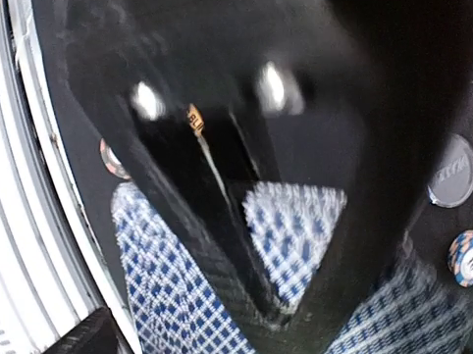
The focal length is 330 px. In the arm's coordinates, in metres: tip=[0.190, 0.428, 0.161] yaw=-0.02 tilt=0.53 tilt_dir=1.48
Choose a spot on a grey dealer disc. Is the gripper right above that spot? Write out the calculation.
Grey dealer disc: pixel (452, 184)
Going straight down, the gripper lands at: (250, 326)
Error right in the image: about 0.178 m
Error up in the image: about 0.038 m
Image right, in the arm's axes = (cos(yaw), sin(yaw)) = (cos(-0.02), sin(-0.02)) = (1.000, -0.020)
Image up, in the arm's axes = (-sin(yaw), cos(yaw)) = (0.020, 1.000)
Move = error right * image right + error up * image up = 0.178 * (1.000, -0.020) + 0.038 * (0.020, 1.000) = (0.179, 0.034) m
Target = tip + move = (0.190, 0.428) + (0.179, 0.034) = (0.369, 0.462) m
Distance to move = sqrt(0.179^2 + 0.034^2) = 0.182 m
Lined up (within 0.02 m)? 0.182 >= 0.02, so no
